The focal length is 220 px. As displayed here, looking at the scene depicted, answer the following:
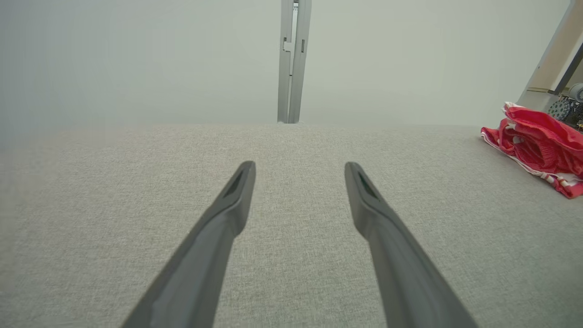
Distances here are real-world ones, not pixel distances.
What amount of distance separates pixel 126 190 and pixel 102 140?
163mm

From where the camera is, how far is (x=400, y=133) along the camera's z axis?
0.46 meters

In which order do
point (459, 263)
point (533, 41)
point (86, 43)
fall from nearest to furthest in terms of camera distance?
point (459, 263)
point (86, 43)
point (533, 41)

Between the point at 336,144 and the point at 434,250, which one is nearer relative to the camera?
the point at 434,250

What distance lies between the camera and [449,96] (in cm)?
83.2

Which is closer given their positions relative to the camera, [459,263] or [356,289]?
[356,289]

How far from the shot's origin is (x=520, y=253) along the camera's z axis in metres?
0.22

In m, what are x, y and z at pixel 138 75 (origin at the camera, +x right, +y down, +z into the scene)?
(-0.440, -0.235, 0.627)

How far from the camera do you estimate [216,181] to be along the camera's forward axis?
27.6 cm

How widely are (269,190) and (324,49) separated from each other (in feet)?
1.83

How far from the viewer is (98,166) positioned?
289 millimetres

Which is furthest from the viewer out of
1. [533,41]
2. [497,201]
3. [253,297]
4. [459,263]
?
[533,41]

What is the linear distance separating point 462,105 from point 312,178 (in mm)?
897

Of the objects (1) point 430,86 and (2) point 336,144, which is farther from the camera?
(1) point 430,86

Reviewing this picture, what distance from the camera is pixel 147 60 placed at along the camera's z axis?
0.61 metres

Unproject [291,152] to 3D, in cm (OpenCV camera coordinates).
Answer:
(0.0, -0.7, 34.6)

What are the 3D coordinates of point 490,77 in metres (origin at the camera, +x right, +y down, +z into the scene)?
(0.759, -0.302, 0.813)

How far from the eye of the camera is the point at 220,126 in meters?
0.42

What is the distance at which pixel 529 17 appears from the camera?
710mm

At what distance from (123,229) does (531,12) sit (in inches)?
48.93

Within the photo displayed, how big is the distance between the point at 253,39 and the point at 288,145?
16.60 inches

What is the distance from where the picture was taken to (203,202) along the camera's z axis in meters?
0.24

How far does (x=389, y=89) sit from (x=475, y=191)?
562mm
